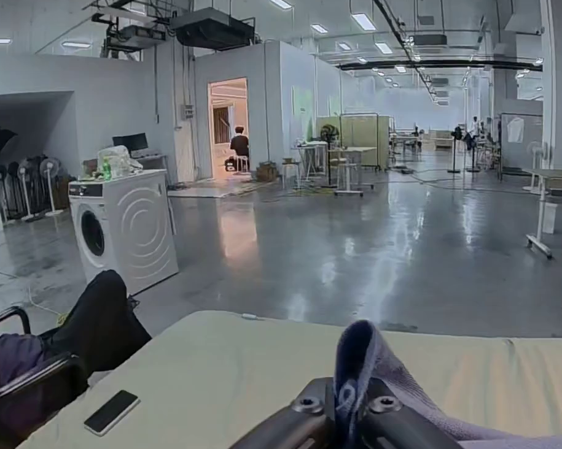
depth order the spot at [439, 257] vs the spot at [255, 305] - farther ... spot at [439, 257]
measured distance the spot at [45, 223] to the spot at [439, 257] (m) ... 6.04
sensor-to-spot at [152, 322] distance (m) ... 2.06
